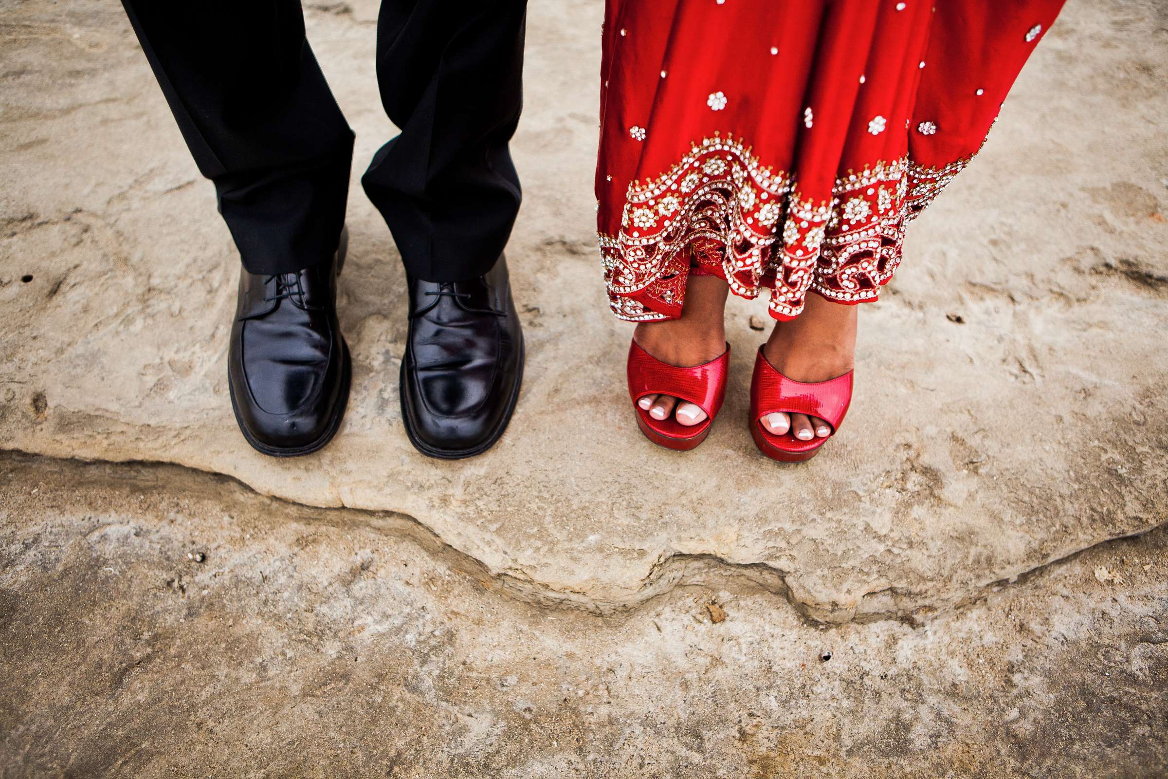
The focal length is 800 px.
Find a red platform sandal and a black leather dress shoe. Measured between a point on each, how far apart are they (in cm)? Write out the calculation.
Red platform sandal: pixel (794, 402), depth ~ 69.8 cm
Black leather dress shoe: pixel (289, 359), depth ~ 72.2 cm
Gap across the image ~ 45.2 cm
Depth gap = 72.2 - 69.8 = 2.4 cm
Straight-line distance = sqrt(gap across the image**2 + depth gap**2) = sqrt(45.2**2 + 2.4**2) = 45.3 cm
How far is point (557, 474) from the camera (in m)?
0.714
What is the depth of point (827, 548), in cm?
67.9
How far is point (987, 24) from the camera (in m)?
0.535
